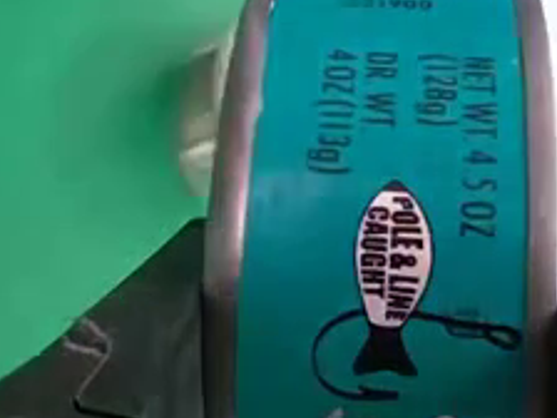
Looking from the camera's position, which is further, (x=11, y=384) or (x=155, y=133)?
(x=155, y=133)

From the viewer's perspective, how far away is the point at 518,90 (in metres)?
0.083

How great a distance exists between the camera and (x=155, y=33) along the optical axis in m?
0.314

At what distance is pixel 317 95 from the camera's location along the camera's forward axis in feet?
0.277

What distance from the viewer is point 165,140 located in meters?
0.305

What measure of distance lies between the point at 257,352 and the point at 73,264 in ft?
0.640

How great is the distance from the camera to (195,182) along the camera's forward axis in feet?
1.014

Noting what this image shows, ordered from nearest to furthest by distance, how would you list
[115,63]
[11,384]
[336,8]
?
[11,384], [336,8], [115,63]

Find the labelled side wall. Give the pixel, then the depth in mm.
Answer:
[391,153], 82 mm

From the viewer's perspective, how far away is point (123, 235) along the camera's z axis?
28.2cm

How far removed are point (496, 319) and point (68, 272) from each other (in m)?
0.205

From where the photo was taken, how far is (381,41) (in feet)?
0.284

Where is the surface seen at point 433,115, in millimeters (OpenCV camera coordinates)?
(16, -10, 82)

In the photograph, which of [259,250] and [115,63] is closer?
[259,250]

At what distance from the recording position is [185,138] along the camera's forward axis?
1.004 ft

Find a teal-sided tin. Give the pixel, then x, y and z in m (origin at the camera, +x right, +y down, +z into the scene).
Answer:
(384, 252), at (0.010, 0.004, 0.080)

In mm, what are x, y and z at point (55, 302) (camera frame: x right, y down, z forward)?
(-70, 29, 259)
